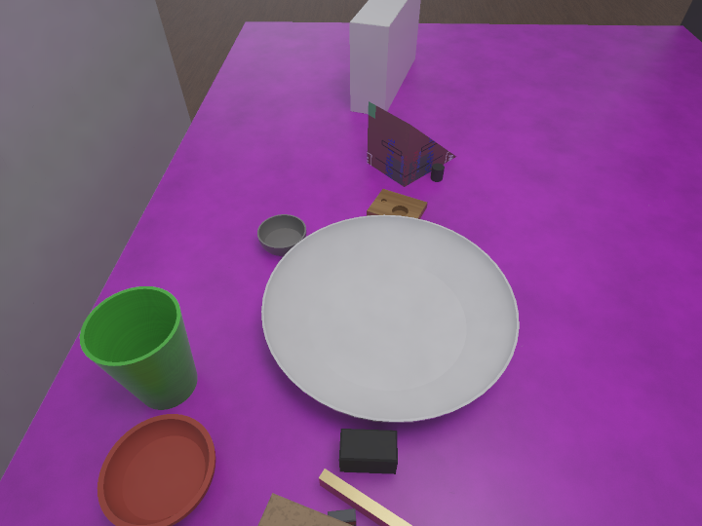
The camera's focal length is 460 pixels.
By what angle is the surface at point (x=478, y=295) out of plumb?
roughly 61°

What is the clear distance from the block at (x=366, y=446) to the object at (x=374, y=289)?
roughly 0.2 in

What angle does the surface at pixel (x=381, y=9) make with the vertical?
roughly 90°

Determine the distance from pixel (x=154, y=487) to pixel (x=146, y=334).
roughly 5.0 in

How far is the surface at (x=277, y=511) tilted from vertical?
roughly 90°

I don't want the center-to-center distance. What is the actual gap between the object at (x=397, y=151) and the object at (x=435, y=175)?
roughly 0.3 in

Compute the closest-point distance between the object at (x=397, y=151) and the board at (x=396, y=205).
roughly 1.0 in

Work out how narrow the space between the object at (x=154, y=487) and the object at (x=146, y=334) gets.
roughly 0.5 in

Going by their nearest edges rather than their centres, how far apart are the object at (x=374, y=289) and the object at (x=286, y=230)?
roughly 0.6 in

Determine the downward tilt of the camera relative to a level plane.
roughly 48°

